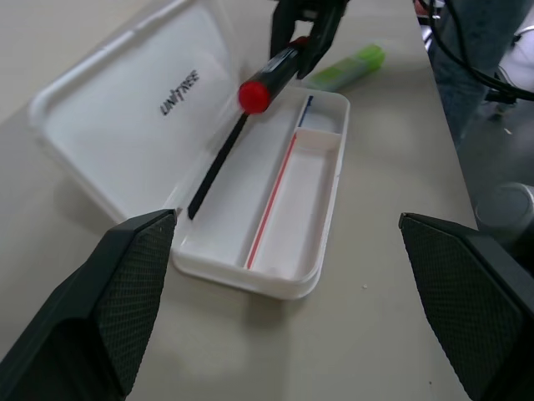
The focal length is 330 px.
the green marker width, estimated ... 2.5 centimeters.
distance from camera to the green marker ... 34.5 centimeters.
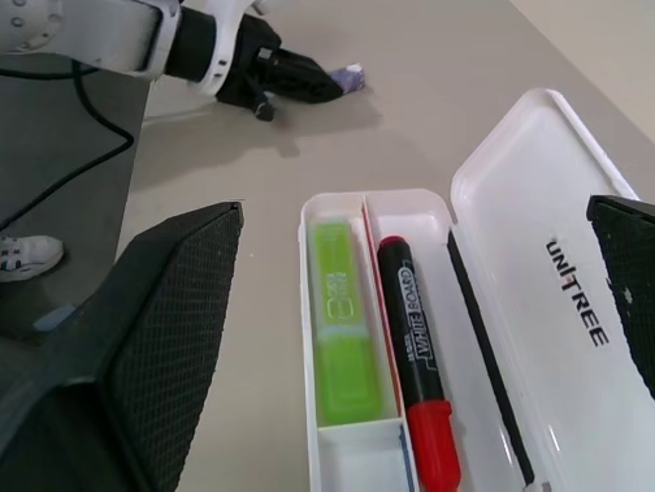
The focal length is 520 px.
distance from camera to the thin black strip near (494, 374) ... 24.5 centimeters.
